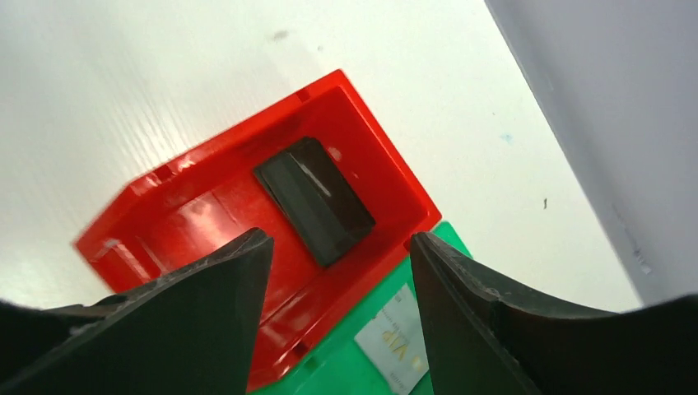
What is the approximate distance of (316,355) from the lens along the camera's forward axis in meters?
0.185

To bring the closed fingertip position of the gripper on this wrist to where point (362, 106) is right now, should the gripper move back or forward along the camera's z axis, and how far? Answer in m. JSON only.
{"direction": "forward", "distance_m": 0.079}

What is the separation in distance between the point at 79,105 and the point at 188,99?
67 mm

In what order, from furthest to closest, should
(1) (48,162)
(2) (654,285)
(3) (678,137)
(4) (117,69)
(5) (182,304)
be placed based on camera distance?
(2) (654,285)
(3) (678,137)
(4) (117,69)
(1) (48,162)
(5) (182,304)

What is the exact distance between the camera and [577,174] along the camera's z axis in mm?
427

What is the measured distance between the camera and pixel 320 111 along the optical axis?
9.59 inches

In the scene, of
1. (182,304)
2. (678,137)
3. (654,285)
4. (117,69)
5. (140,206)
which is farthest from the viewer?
(654,285)

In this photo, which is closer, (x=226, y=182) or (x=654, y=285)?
(x=226, y=182)

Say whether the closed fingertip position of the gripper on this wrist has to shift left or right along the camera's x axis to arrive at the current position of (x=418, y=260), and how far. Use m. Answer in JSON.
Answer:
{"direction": "right", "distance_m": 0.031}

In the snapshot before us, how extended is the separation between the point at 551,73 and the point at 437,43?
165 mm

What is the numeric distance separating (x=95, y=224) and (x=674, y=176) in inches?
20.55

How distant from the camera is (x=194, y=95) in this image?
263mm

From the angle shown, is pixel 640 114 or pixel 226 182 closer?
pixel 226 182

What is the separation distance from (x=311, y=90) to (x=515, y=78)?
1.011 ft

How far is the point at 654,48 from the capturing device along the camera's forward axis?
345 mm

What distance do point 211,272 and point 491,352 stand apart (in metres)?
0.070

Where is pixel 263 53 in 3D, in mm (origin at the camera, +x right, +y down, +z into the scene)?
(-68, -118, 292)

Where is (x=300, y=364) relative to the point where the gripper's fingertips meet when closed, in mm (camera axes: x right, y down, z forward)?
(-21, 68, 32)

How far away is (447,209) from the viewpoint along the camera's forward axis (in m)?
0.335

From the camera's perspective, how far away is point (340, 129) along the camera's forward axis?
24.9 cm

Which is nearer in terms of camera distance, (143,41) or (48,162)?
(48,162)

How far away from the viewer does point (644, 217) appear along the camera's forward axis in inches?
16.48

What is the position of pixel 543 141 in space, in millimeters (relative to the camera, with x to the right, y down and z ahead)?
(231, -63, 413)

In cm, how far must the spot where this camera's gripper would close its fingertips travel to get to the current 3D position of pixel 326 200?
12.4

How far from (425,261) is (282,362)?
0.099 meters

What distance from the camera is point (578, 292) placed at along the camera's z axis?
385 mm

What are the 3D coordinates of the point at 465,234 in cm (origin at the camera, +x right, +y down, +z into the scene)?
(11.4, 3.6, 33.8)
